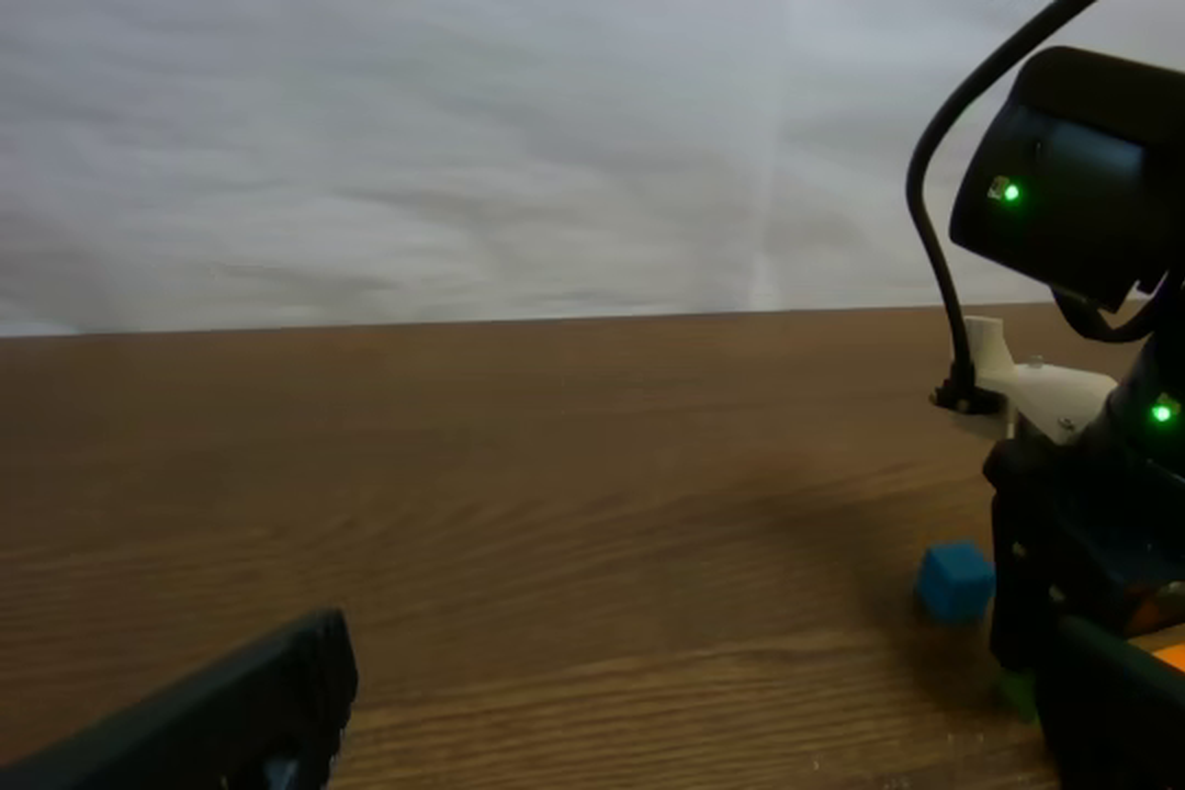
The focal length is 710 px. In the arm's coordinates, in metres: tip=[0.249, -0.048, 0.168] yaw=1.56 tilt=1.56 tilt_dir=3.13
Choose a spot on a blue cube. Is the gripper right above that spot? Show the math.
Blue cube: pixel (957, 573)
Spot straight below the gripper: below the picture
Offset right in the picture ≈ 0.130 m
Offset up in the picture ≈ 0.201 m
Picture right, in the arm's axes = (cos(yaw), sin(yaw)) = (cos(1.56), sin(1.56)) = (0.011, 1.000)
Picture up, in the arm's axes = (-sin(yaw), cos(yaw)) = (-1.000, 0.011)
Move = offset right × picture right + offset up × picture up = 0.130 × (0.011, 1.000) + 0.201 × (-1.000, 0.011) = (-0.200, 0.132) m
New position = tip + move = (0.249, -0.048) + (-0.200, 0.132) = (0.049, 0.084) m
Length of the move = √((-0.200)² + 0.132²) = 0.240 m
Lined up (within 0.02 m)? 0.240 ≥ 0.02, so no
